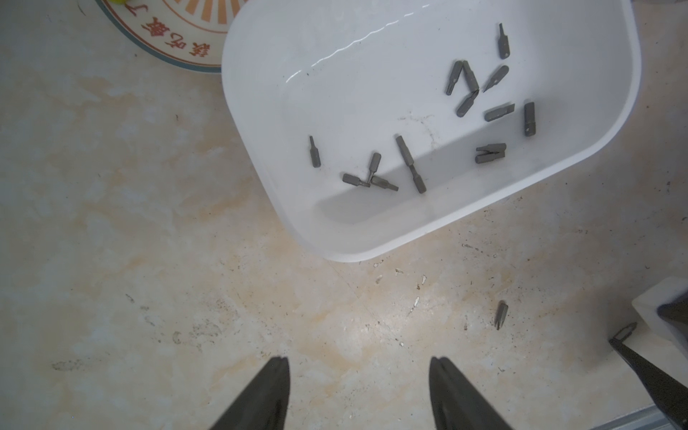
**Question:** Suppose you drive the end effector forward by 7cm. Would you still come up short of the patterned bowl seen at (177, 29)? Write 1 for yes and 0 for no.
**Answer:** 1

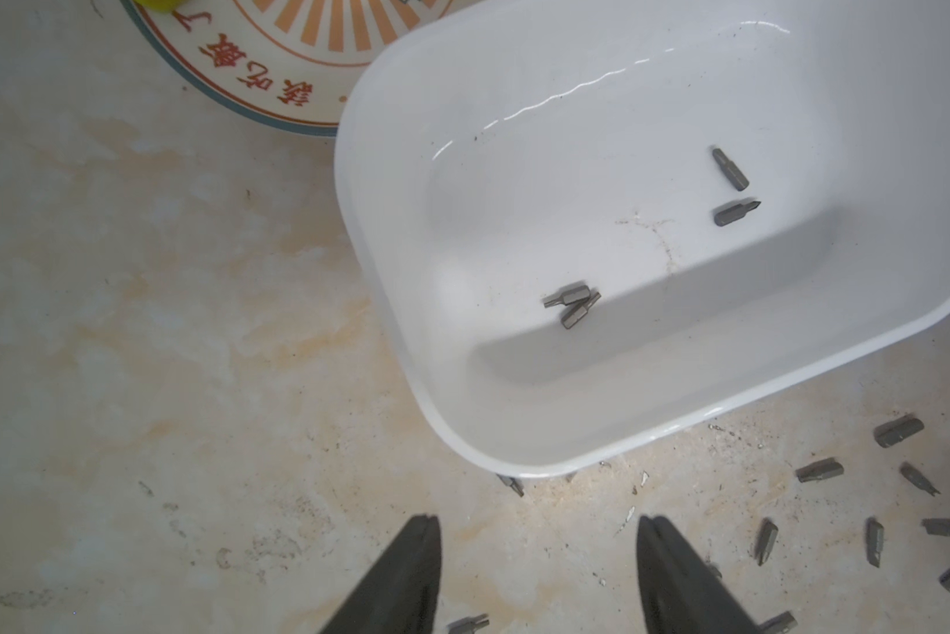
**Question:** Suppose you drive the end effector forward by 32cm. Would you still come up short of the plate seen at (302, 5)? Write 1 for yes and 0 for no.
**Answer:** 0

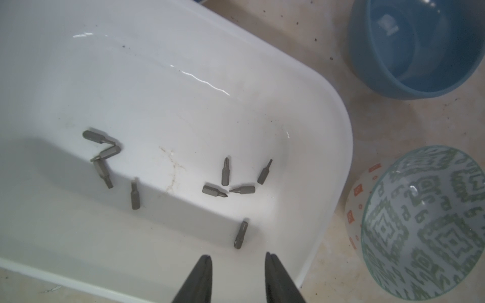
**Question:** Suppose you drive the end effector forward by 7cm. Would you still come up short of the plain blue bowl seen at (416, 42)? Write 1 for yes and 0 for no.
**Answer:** 1

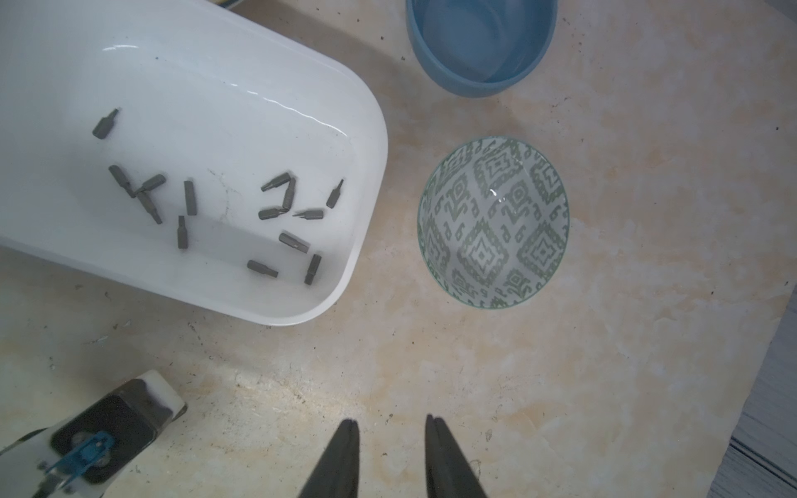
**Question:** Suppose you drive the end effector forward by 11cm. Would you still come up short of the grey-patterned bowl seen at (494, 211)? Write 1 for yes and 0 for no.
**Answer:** 1

